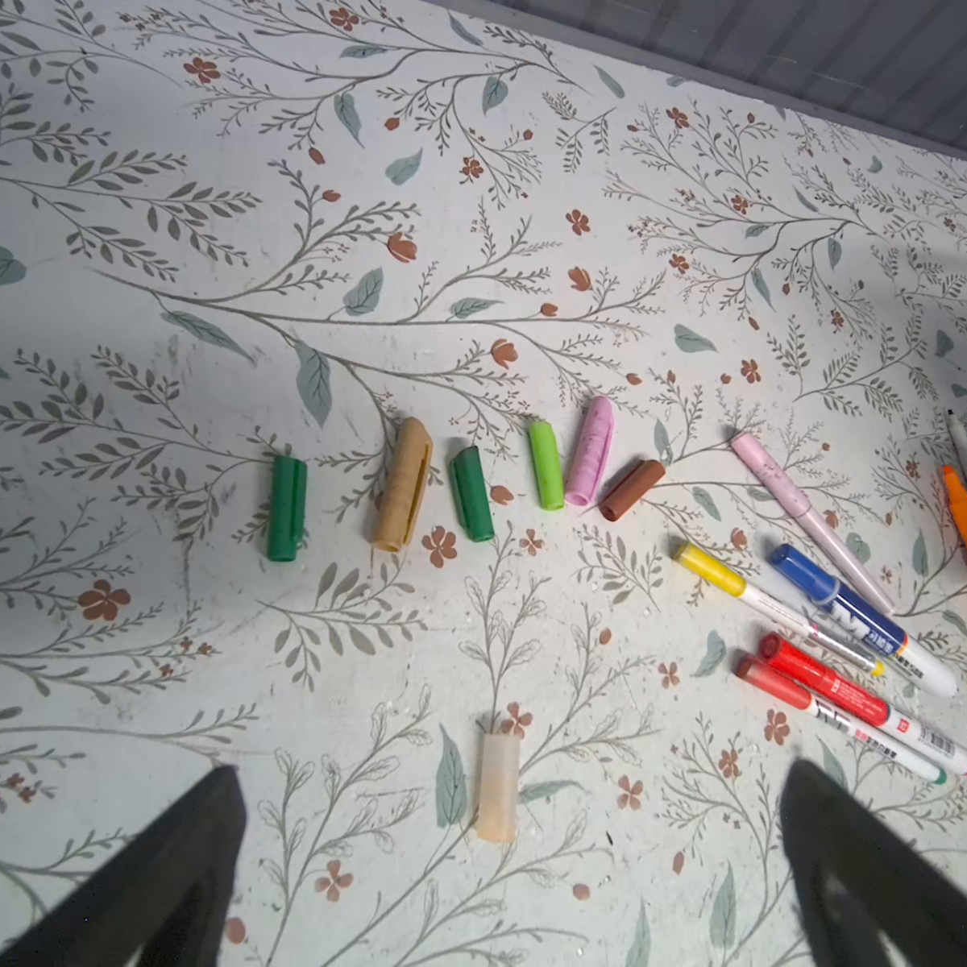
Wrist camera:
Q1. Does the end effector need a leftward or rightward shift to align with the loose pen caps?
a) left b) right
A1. a

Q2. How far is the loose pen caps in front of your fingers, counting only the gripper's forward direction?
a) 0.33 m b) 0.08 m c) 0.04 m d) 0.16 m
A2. d

